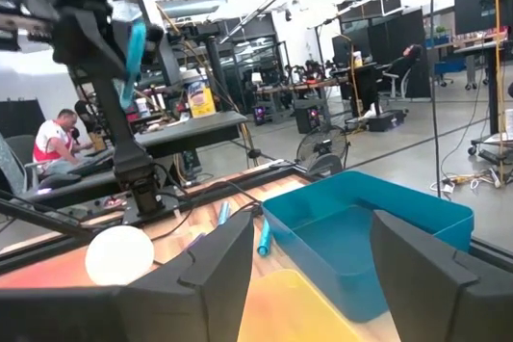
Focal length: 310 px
the light bulb offset left or right of the jaws: 16 centimeters left.
axial distance tip to the light bulb: 14 centimeters.
hand-cam up/down offset from the tool axis to the light bulb: 12 centimeters down.
